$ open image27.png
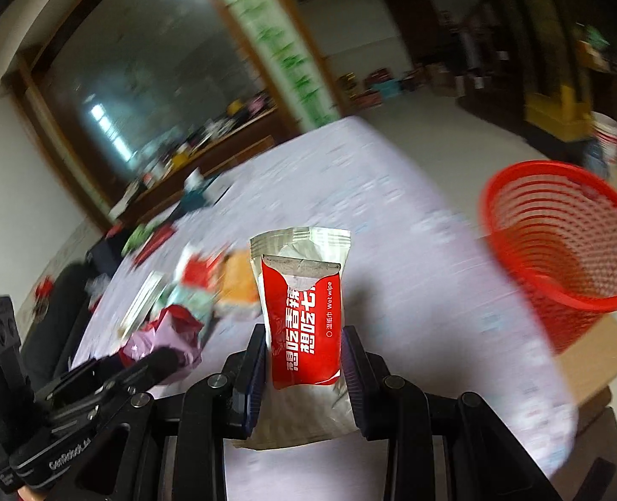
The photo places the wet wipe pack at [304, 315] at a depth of 112 mm.
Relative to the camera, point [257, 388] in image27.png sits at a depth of 84 mm.
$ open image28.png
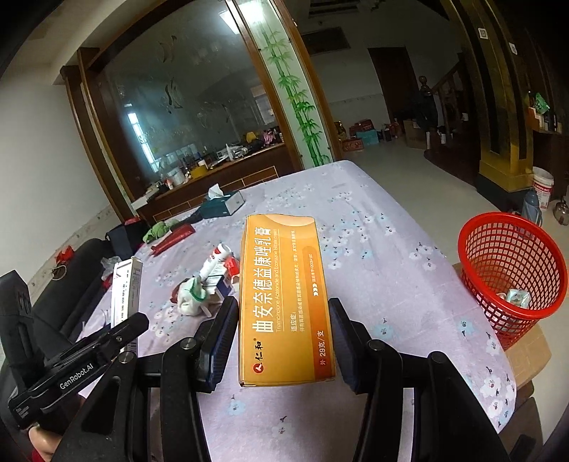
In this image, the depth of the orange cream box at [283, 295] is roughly 113 mm.
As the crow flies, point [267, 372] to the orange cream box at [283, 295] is 41 mm.
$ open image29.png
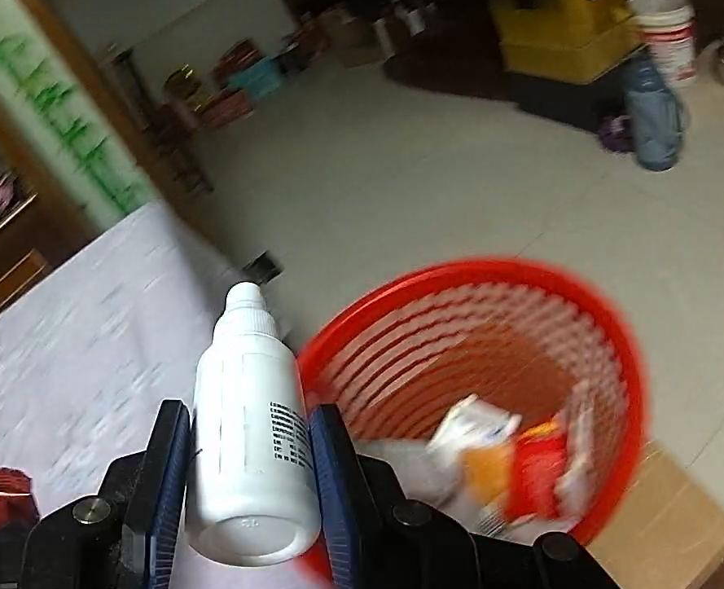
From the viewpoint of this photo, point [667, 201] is 1357 mm away.
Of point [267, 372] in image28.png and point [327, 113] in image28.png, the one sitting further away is point [327, 113] in image28.png.
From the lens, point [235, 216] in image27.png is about 533 mm away.
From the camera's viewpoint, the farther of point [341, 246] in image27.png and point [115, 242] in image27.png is point [115, 242] in image27.png.
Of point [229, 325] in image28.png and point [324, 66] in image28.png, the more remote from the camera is point [324, 66] in image28.png.
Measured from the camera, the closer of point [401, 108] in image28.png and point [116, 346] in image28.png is point [116, 346] in image28.png.
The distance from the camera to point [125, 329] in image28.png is 141 mm.
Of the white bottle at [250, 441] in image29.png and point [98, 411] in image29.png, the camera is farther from point [98, 411] in image29.png.
